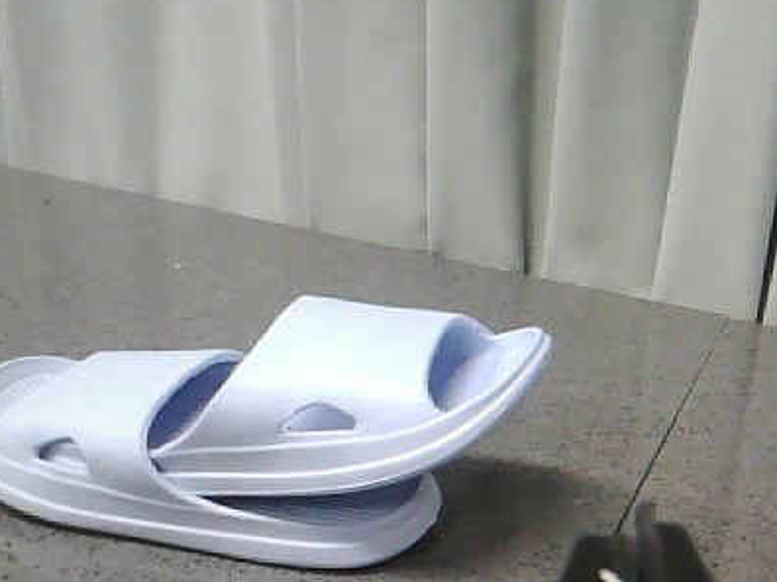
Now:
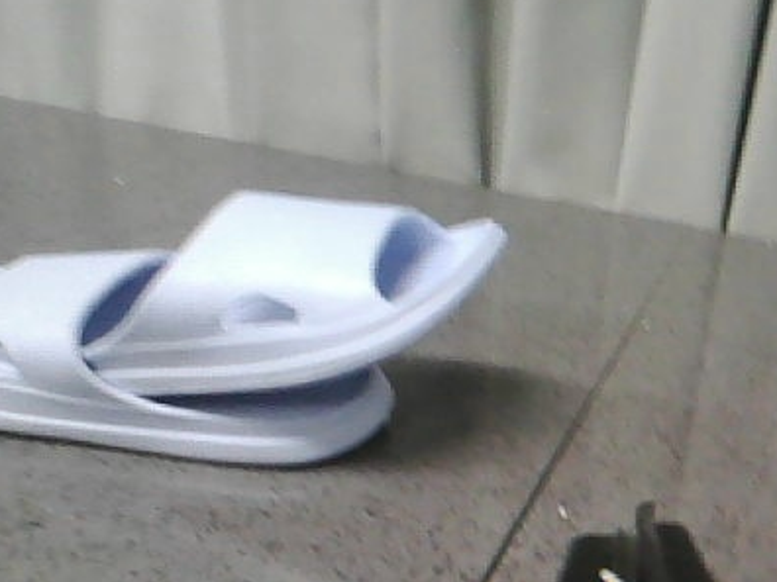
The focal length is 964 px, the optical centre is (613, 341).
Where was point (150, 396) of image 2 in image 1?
[212, 498]
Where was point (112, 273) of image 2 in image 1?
[178, 371]
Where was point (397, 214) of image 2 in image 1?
[449, 320]
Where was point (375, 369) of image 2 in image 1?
[426, 474]
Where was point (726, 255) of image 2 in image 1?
[762, 350]
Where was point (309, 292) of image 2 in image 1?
[366, 400]
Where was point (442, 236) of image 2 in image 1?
[491, 341]
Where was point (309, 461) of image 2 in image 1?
[360, 566]
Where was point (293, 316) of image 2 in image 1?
[351, 423]
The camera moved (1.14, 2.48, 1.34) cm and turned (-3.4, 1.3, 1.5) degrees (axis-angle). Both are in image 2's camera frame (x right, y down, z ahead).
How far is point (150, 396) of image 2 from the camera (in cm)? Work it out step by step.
Same point in image 1: (212, 498)
Lens distortion: small
Without the rotation = (212, 498) rotated by (3.4, -1.3, -1.5) degrees = (193, 452)
Disparity in y = 452 - 396 = 56 px
Pixels from centre = 452 - 341 = 111 px
Depth = (focal length * move down - pixels from centre * move ahead) / disparity = (964 * 2.48 - 111 * 1.34) / 56 = (2390.72 - 148.74) / 56 = 2241.98 / 56 = 40.0 cm
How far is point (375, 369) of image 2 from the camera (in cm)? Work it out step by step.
Same point in image 1: (426, 474)
Lens distortion: small
Without the rotation = (426, 474) rotated by (3.4, -1.3, -1.5) degrees = (407, 422)
Disparity in y = 422 - 369 = 53 px
Pixels from centre = 422 - 341 = 81 px
Depth = (focal length * move down - pixels from centre * move ahead) / disparity = (964 * 2.48 - 81 * 1.34) / 53 = (2390.72 - 108.54) / 53 = 2282.18 / 53 = 43.1 cm
